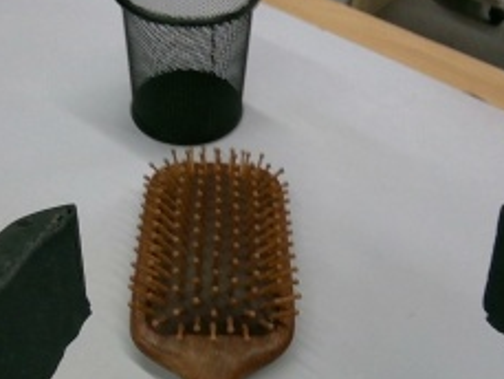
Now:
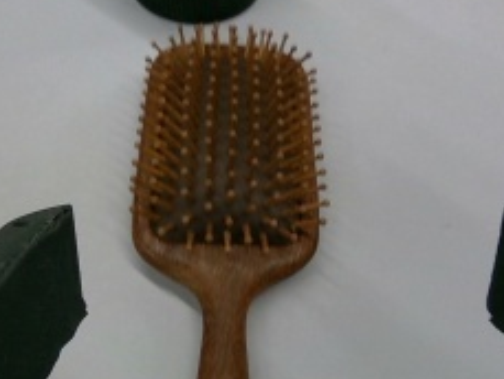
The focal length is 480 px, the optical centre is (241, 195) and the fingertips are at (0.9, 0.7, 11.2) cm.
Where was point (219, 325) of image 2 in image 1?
out of view
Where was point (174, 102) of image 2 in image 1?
[168, 212]
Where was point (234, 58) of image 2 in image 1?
[218, 175]
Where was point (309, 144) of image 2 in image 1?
[283, 245]
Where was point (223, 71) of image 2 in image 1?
[208, 186]
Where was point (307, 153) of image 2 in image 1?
[280, 253]
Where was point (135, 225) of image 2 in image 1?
[132, 319]
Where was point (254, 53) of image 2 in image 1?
[235, 171]
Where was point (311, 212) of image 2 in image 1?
[286, 304]
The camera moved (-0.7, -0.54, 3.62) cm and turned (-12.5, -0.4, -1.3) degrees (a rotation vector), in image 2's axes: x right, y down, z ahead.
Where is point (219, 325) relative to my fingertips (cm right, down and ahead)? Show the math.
Match in image 1: out of view, so can't triangulate
Depth by eye ≈ 18.8 cm
Right of the camera = (x - centre x) · depth / focal length = (219 - 241) · 18.8 / 480 = -0.9 cm
Down from the camera = (y - centre y) · depth / focal length = (325 - 195) · 18.8 / 480 = 5.1 cm
From the fingertips = (right, down, depth) - fingertips = (-0.9, 5.1, 18.8) - (0.9, 0.7, 11.2) = (-1.8, 4.4, 7.6) cm
Would the fingertips close on that exact spot? no
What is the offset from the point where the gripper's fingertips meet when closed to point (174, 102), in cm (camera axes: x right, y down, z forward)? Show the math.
Match in image 1: (168, 212)
Lens distortion: small
Corrected for the turn = (168, 212) rotated by (12.5, 0.4, 1.3) degrees = (171, 105)
Disparity in x = 171 - 174 = -3 px, too small to triangulate
Depth by eye ≈ 22.6 cm
Right of the camera = (x - centre x) · depth / focal length = (174 - 241) · 22.6 / 480 = -3.2 cm
Down from the camera = (y - centre y) · depth / focal length = (102 - 195) · 22.6 / 480 = -4.4 cm
From the fingertips = (right, down, depth) - fingertips = (-3.2, -4.4, 22.6) - (0.9, 0.7, 11.2) = (-4.1, -5.1, 11.4) cm
Would the fingertips close on that exact spot? no
